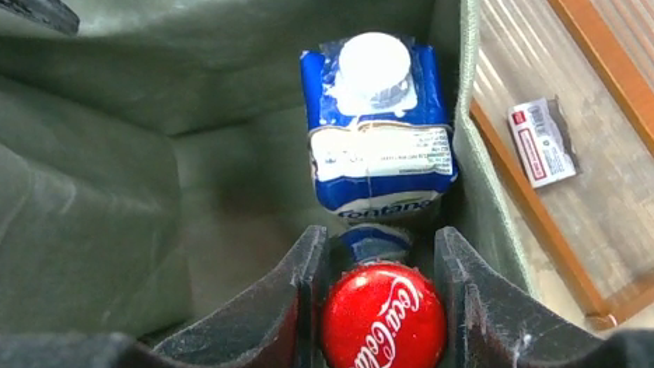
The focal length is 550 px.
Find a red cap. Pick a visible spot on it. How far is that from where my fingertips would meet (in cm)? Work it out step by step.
Where the fingertips would meet: at (384, 236), depth: about 15.0 cm
Red cap: at (384, 330), depth: about 11.5 cm
Ahead = object depth - fingertip depth = 11.5 - 15.0 = -3.5 cm
Right of the fingertips: about 0.0 cm
Down from the fingertips: about 1.6 cm
Straight-line distance = sqrt(ahead^2 + right^2 + down^2) = sqrt((-3.5)^2 + 0.0^2 + 1.6^2) = 3.8 cm
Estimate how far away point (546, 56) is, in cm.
48.3
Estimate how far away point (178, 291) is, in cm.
37.3
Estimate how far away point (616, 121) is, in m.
0.477
